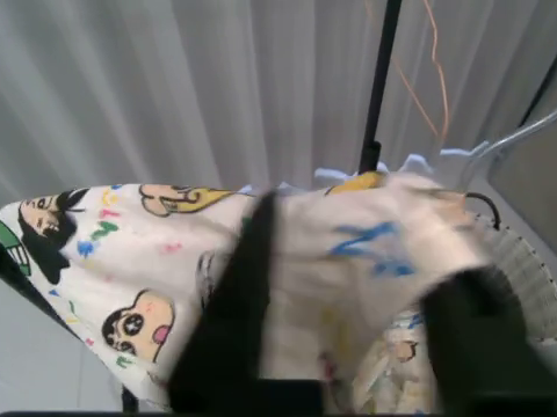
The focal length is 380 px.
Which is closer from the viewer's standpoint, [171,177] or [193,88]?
[193,88]

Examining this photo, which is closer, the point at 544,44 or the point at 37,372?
the point at 37,372

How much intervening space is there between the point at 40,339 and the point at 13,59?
85.8cm

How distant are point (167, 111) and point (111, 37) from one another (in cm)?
27.5

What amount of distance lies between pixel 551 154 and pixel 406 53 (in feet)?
2.208

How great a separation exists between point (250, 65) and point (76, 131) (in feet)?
1.930

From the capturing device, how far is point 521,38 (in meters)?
1.338

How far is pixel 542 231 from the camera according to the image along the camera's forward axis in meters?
1.408

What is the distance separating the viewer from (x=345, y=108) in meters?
1.370

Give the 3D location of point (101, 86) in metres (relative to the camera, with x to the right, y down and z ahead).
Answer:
(-0.514, -0.358, 1.128)

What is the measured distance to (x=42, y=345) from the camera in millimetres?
1248

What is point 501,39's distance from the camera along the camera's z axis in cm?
131.2

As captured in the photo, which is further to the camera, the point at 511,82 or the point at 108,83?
the point at 511,82

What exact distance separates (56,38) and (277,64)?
605 millimetres

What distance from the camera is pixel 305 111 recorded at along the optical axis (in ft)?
4.387

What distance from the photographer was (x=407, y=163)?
1694mm

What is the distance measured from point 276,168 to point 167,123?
0.454m

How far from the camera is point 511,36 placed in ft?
4.301

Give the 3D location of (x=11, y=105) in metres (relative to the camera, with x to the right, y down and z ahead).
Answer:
(-0.766, -0.295, 1.124)

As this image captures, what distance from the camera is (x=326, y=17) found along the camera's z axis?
1102mm

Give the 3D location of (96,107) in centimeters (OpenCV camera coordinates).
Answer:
(-55.3, -31.1, 118.5)
